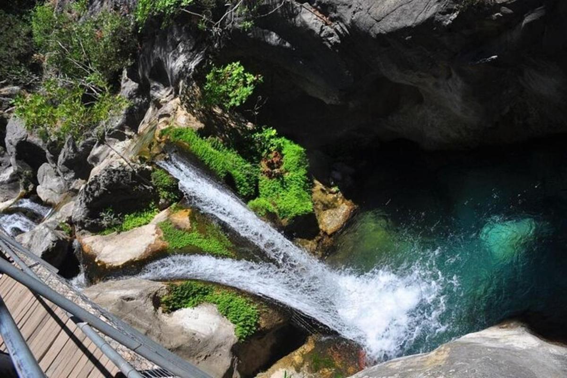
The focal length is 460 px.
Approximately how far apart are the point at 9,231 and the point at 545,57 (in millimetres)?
16022

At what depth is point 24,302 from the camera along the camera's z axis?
18.7 feet

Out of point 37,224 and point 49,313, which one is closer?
point 49,313

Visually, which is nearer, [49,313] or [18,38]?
[49,313]

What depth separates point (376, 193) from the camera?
11.3m

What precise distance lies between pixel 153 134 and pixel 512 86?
8068 millimetres

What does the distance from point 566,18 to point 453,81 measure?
2253 mm

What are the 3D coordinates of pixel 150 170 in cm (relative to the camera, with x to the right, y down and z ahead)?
(-313, -44, 1090)

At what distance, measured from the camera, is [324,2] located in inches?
367

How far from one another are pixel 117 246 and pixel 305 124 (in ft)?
18.4

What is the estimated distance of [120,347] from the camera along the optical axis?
5.30 meters

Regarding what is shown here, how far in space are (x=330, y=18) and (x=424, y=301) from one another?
19.3 ft

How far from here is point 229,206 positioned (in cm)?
1068

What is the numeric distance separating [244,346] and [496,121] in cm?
679

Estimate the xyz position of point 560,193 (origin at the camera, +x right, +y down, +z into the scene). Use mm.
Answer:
(5336, 77, 8938)

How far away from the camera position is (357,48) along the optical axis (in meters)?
9.39

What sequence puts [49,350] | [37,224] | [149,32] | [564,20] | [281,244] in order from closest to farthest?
[49,350] < [564,20] < [281,244] < [149,32] < [37,224]

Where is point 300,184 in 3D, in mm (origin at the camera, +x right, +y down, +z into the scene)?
(406, -109, 11203)

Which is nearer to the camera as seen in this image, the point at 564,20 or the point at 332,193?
the point at 564,20

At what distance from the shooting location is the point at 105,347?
3.89 m

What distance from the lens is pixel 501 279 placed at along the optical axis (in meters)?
8.21

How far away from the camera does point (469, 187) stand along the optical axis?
1014cm

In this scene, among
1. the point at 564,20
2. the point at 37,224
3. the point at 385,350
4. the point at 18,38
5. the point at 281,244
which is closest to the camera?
the point at 564,20
